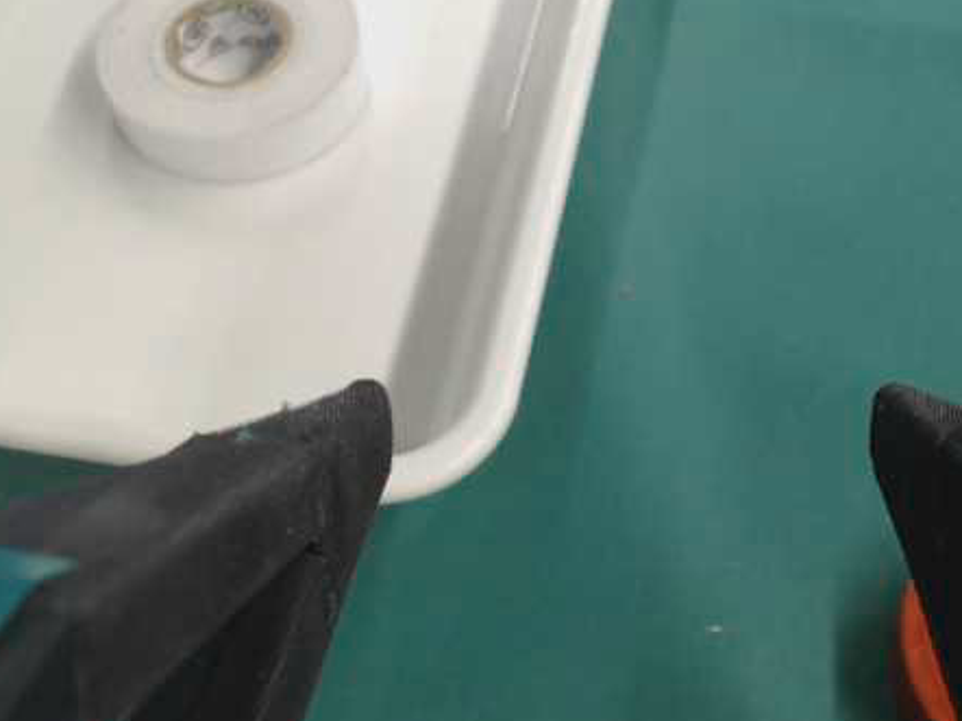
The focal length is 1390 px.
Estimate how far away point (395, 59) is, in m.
0.43
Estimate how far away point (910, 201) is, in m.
0.41
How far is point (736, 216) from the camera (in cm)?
40.4
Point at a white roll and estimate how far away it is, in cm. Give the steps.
Pixel: (229, 62)
Endpoints: (104, 85), (358, 46)
Apparent span = √((358 - 104)² + (85 - 46)²) = 257 px
Real span ≈ 7.3 cm
Distance = focal length × real span / apparent span = 1390 × 7.3 / 257 = 39.5 cm
